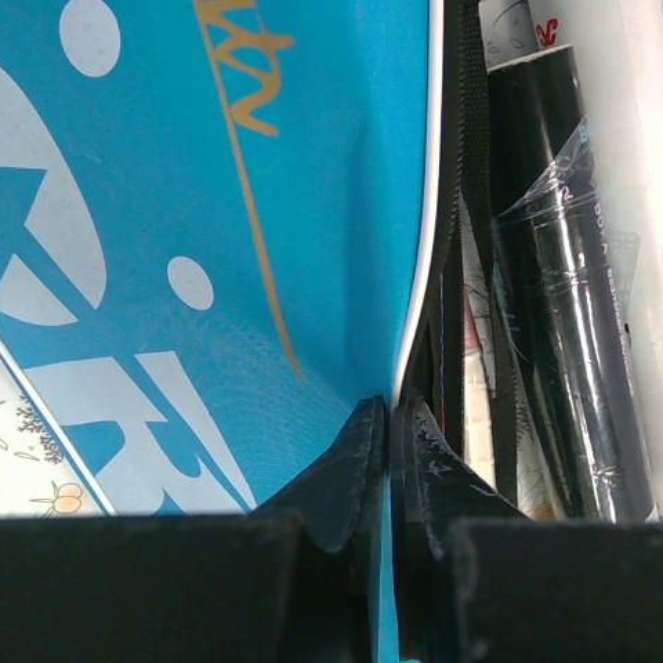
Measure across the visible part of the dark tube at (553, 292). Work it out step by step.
Actual span ≈ 5.9 cm
Opposite edges: (500, 303), (610, 282)
Span in pixels = sqrt((610 - 500)^2 + (303 - 282)^2) = 112 px
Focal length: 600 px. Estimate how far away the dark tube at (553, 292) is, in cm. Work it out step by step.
Distance = focal length * actual span / span in pixels = 600 * 5.9 / 112 = 31.6 cm
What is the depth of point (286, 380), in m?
0.190
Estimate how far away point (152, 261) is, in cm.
22.2
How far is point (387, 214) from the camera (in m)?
0.140
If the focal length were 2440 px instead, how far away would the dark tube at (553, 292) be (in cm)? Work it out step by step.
Distance = focal length * actual span / span in pixels = 2440 * 5.9 / 112 = 128.5 cm
